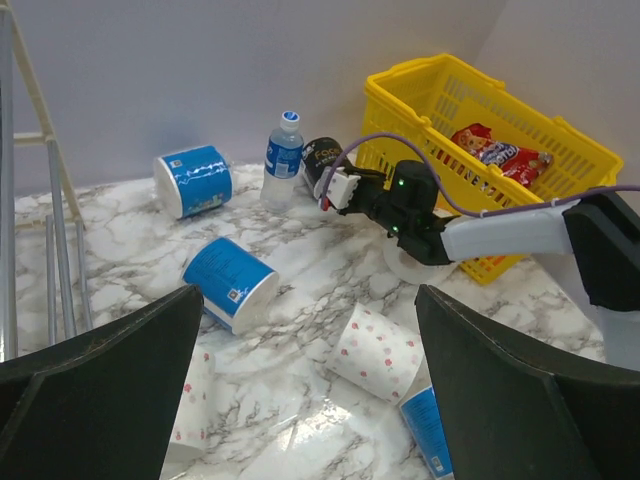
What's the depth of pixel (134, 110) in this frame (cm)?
around 66.6 centimetres
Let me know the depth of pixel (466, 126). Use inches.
around 36.7 inches
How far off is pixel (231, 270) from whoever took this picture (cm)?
around 55.4 centimetres
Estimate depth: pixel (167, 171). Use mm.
around 653 millimetres
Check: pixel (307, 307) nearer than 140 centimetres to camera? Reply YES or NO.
YES
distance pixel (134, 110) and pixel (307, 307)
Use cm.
around 44.9 centimetres
